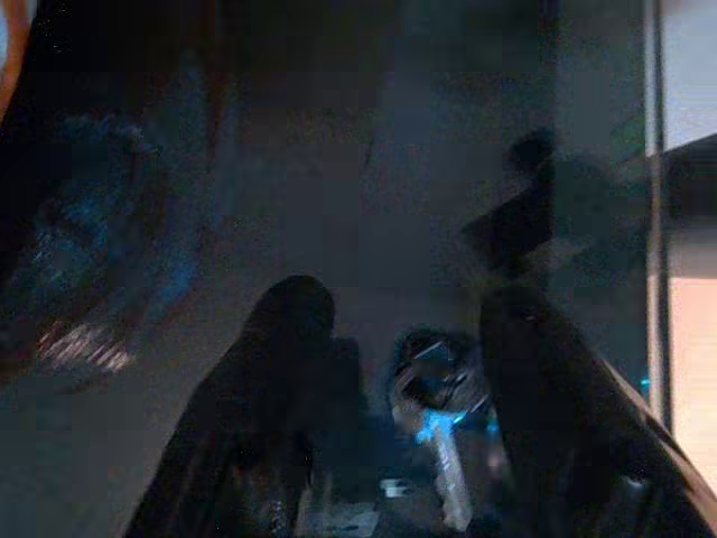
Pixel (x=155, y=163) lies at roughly 0.154 m from the camera.
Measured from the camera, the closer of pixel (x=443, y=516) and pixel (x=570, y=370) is pixel (x=570, y=370).
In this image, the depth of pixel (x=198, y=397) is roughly 0.064 m.
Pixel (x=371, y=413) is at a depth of 0.139 m.
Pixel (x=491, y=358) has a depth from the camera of 0.084 m.
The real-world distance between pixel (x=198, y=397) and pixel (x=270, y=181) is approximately 0.105 m.
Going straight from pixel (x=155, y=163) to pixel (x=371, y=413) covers 0.109 m.
